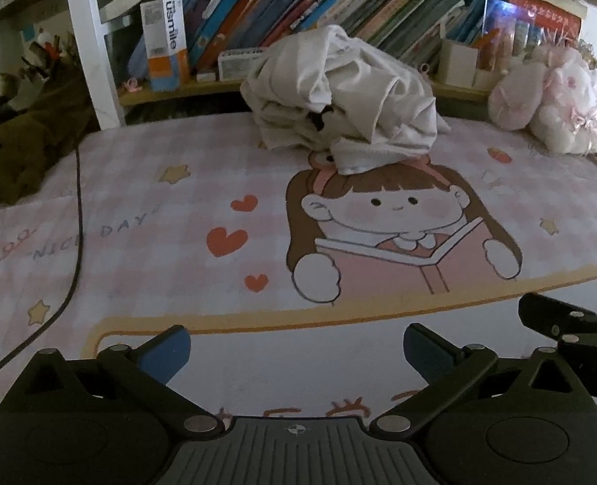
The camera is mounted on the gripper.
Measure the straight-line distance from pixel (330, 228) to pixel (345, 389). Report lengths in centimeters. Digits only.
13.0
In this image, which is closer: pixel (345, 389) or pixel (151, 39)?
pixel (345, 389)
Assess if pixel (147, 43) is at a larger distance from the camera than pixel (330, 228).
Yep.
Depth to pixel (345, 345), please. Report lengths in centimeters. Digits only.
18.9
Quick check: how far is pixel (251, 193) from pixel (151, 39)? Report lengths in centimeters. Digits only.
29.2
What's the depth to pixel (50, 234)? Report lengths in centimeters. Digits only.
26.5
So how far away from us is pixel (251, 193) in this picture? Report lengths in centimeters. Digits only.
29.4
